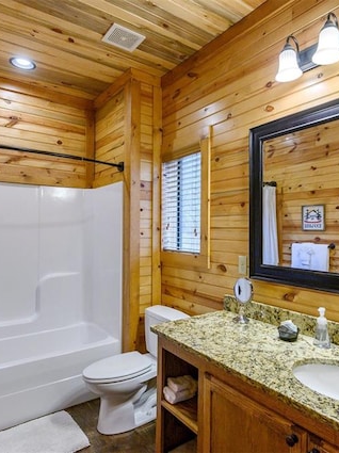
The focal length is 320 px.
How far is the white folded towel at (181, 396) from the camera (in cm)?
166.0
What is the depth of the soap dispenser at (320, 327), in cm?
146.5
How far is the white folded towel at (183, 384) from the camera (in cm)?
169.0
